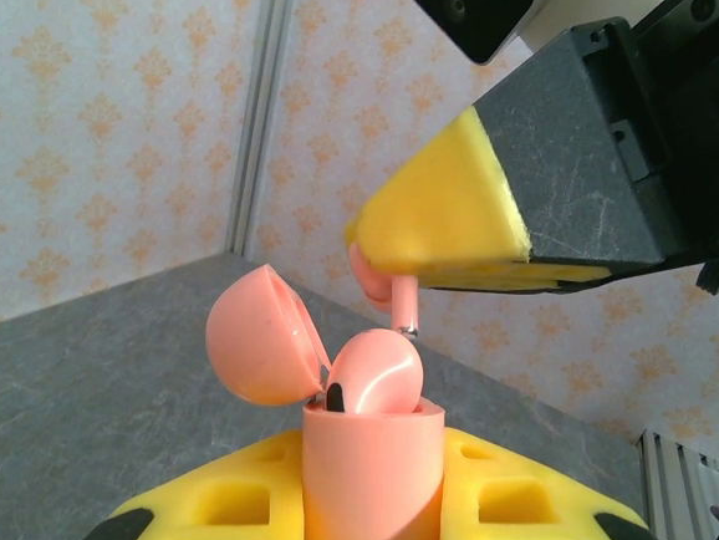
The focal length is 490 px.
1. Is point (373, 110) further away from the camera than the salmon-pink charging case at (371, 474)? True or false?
True
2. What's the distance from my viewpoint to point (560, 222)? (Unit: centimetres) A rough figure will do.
Approximately 10 cm
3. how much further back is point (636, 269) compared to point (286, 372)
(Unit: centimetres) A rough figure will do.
Approximately 5 cm
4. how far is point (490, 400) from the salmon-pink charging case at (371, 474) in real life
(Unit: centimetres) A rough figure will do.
Approximately 63 cm
